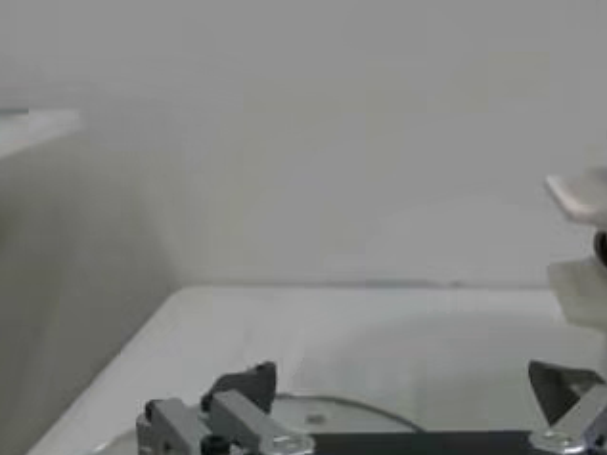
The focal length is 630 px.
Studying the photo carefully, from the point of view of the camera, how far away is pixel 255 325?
2.116ft

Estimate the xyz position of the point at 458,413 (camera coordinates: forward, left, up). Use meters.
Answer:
(0.475, -0.120, -0.144)

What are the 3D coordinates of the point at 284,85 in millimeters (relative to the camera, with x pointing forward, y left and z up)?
(670, 18, 150)

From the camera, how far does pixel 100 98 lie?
0.709m

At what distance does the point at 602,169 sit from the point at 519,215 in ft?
1.028

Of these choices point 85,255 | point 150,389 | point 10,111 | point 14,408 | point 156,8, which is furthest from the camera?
point 14,408

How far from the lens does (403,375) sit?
20.96 inches

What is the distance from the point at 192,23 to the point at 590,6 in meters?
0.404

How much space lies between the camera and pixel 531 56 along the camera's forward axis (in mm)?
616

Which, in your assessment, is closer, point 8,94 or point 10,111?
point 10,111

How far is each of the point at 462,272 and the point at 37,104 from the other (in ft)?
1.662

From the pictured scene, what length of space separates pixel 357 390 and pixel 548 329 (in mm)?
213

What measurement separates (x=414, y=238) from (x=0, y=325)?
1.727 ft

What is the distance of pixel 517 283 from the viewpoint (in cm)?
69.2

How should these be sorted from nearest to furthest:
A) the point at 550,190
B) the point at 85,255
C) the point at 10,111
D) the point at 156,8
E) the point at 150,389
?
the point at 550,190, the point at 150,389, the point at 10,111, the point at 156,8, the point at 85,255

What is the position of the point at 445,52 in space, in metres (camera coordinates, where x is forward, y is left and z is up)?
(0.630, -0.146, 0.179)

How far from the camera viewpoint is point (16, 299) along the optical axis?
2.652ft

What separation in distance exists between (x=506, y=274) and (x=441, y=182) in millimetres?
130

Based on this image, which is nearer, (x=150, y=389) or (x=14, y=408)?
(x=150, y=389)

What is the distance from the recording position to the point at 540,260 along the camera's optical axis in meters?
0.679

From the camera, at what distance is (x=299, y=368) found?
55.9 cm

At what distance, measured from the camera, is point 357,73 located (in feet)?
2.141

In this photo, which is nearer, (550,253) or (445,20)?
(445,20)
